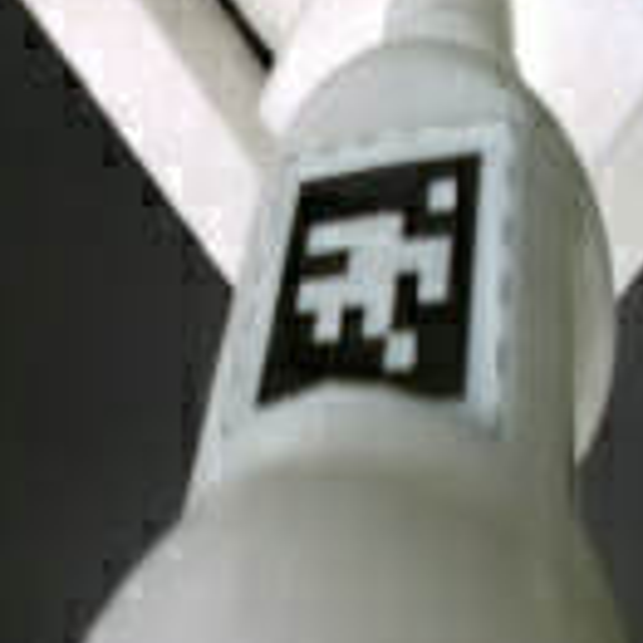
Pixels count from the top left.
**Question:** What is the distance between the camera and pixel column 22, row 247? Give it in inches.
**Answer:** Around 9.6 inches.

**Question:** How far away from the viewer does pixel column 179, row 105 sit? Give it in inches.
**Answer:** Its depth is about 7.2 inches.

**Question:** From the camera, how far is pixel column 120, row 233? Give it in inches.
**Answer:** Around 9.5 inches.

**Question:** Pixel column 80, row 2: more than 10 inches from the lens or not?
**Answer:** no

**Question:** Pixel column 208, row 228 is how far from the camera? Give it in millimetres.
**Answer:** I'd estimate 188 millimetres.

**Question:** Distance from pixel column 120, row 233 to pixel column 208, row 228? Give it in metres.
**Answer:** Just about 0.063 metres.

